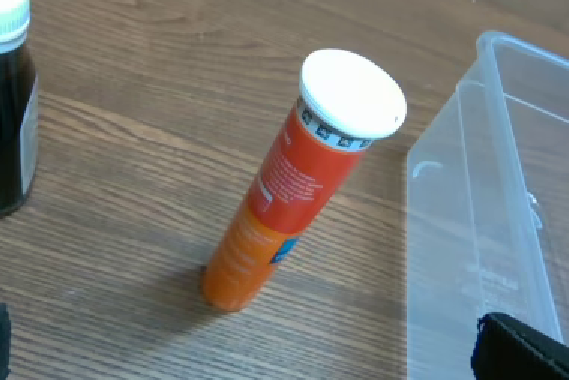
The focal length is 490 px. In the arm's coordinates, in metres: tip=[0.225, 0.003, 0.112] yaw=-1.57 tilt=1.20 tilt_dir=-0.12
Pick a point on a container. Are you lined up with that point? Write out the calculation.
Container: pixel (554, 165)
Going straight down, the gripper lands: below the image
Offset right in the image: about 0.267 m
Offset up in the image: about 0.193 m
Image right, in the arm's axes = (cos(yaw), sin(yaw)) = (cos(-1.57), sin(-1.57)) = (0.001, -1.000)
Image up, in the arm's axes = (-sin(yaw), cos(yaw)) = (1.000, 0.001)
Move = offset right * image right + offset up * image up = 0.267 * (0.001, -1.000) + 0.193 * (1.000, 0.001) = (0.193, -0.267) m
Goal = tip + move = (0.225, 0.003) + (0.193, -0.267) = (0.418, -0.264) m
Length of the move = sqrt(0.193^2 + (-0.267)^2) = 0.329 m
Lined up (within 0.02 m)? 0.329 >= 0.02, so no
